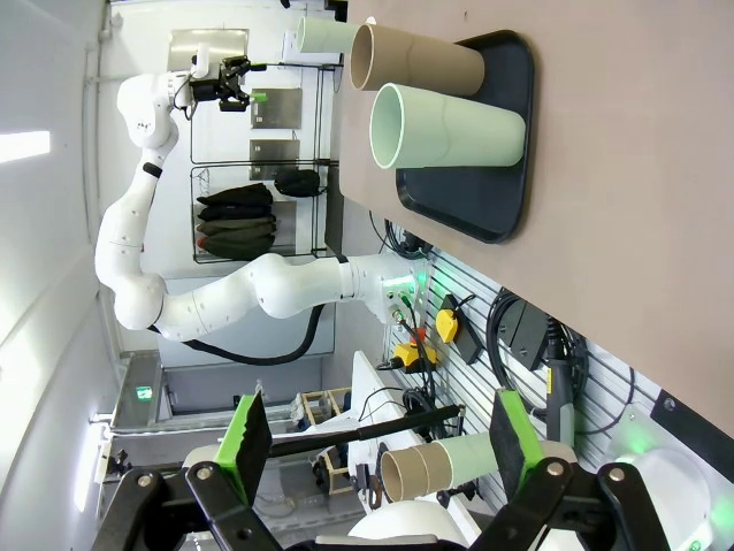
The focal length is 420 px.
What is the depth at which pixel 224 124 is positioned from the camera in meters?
3.934

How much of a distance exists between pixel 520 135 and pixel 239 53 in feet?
13.920

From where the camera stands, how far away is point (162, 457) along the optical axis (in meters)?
3.156

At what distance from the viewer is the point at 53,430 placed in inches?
89.56

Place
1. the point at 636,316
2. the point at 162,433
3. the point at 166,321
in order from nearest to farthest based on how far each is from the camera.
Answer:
the point at 636,316
the point at 166,321
the point at 162,433

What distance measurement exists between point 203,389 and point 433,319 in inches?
179.67

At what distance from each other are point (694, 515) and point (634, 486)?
1.397 feet

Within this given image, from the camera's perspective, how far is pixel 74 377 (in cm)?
287.9

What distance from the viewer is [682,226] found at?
25.9 cm

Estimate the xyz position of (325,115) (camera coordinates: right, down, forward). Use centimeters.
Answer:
(-44.5, -169.7, 417.0)

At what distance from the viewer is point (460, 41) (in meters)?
0.487

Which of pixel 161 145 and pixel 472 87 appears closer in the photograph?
pixel 472 87

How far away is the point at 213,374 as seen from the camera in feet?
15.452

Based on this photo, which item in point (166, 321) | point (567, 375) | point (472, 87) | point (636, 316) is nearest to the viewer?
point (636, 316)

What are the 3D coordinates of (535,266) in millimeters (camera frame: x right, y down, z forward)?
(187, -11, 436)

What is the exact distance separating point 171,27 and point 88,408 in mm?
3876

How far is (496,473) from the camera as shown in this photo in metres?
0.710

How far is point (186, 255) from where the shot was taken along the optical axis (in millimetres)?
4224

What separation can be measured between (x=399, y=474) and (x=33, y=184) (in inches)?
124.14

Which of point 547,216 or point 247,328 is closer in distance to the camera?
point 547,216

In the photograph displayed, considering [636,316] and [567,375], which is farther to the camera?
[567,375]

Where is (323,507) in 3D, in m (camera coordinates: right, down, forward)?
(-0.399, 2.128, 3.385)

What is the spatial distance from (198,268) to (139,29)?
2737mm
